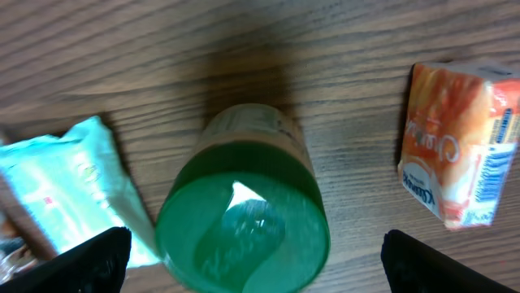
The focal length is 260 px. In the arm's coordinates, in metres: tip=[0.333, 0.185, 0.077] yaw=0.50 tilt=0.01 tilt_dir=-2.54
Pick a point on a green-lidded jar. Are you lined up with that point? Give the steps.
Green-lidded jar: at (242, 237)
Going straight down, the gripper lands at: (257, 241)
Offset right in the picture ≈ -0.006 m
Offset up in the picture ≈ 0.001 m
Picture right, in the arm's axes = (cos(yaw), sin(yaw)) = (cos(0.50), sin(0.50)) = (0.878, 0.479)
Picture up, in the arm's axes = (-sin(yaw), cos(yaw)) = (-0.479, 0.878)
Move = offset right × picture right + offset up × picture up = -0.006 × (0.878, 0.479) + 0.001 × (-0.479, 0.878) = (-0.006, -0.002) m
Target = tip + move = (0.333, 0.185) + (-0.006, -0.002) = (0.327, 0.183) m
Distance to move = √((-0.006)² + (-0.002)²) = 0.006 m
Lined up (within 0.02 m)? 0.006 < 0.02, so yes
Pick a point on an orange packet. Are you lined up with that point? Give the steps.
Orange packet: at (463, 115)
Going straight down, the gripper lands at: (257, 241)
Offset right in the picture ≈ 0.086 m
Offset up in the picture ≈ 0.037 m
Picture right, in the arm's axes = (cos(yaw), sin(yaw)) = (cos(0.50), sin(0.50)) = (0.878, 0.479)
Picture up, in the arm's axes = (-sin(yaw), cos(yaw)) = (-0.479, 0.878)
Move = offset right × picture right + offset up × picture up = 0.086 × (0.878, 0.479) + 0.037 × (-0.479, 0.878) = (0.058, 0.074) m
Target = tip + move = (0.333, 0.185) + (0.058, 0.074) = (0.391, 0.259) m
Distance to move = √(0.058² + 0.074²) = 0.094 m
Lined up (within 0.02 m)? 0.094 ≥ 0.02, so no
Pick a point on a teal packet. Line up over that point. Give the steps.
Teal packet: at (71, 184)
Going straight down, the gripper lands at: (257, 241)
Offset right in the picture ≈ -0.116 m
Offset up in the picture ≈ -0.018 m, after correcting for the viewing angle (in raw pixels, the point is above the landing spot)
Picture right, in the arm's axes = (cos(yaw), sin(yaw)) = (cos(0.50), sin(0.50)) = (0.878, 0.479)
Picture up, in the arm's axes = (-sin(yaw), cos(yaw)) = (-0.479, 0.878)
Move = offset right × picture right + offset up × picture up = -0.116 × (0.878, 0.479) + (-0.018) × (-0.479, 0.878) = (-0.093, -0.071) m
Target = tip + move = (0.333, 0.185) + (-0.093, -0.071) = (0.240, 0.114) m
Distance to move = √((-0.093)² + (-0.071)²) = 0.117 m
Lined up already (within 0.02 m)? 0.117 ≥ 0.02, so no
